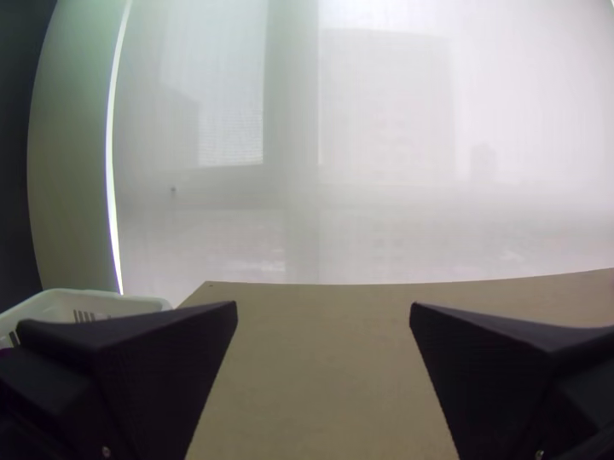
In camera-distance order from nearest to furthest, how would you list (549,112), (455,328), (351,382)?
(455,328) < (351,382) < (549,112)

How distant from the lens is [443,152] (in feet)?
2.02

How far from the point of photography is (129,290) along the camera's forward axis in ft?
2.49

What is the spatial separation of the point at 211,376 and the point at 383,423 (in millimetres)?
177

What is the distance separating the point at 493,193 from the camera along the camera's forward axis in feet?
2.04

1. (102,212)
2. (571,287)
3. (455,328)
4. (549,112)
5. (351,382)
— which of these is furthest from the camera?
(102,212)

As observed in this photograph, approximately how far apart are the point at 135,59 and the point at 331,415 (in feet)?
2.96

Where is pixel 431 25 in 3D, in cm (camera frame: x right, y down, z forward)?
(29.8, -50.8, 54.5)

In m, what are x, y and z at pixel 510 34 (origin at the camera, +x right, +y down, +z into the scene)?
(0.540, -0.539, 0.519)

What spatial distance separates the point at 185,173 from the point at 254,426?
0.61 m

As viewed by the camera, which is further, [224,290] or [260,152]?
[260,152]

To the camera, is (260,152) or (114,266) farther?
(114,266)

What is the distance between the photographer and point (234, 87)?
0.62 m

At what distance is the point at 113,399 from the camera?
42mm

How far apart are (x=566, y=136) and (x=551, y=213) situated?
235 millimetres

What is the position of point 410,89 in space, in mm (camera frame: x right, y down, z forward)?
(233, -324, 590)

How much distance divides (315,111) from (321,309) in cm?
43.8

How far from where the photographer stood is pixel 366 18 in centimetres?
55.8

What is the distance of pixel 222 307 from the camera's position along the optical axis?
93 millimetres

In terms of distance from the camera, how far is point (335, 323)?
35.3cm

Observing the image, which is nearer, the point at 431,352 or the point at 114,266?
the point at 431,352

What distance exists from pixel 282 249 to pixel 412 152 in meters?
0.38

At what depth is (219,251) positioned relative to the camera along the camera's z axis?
703mm
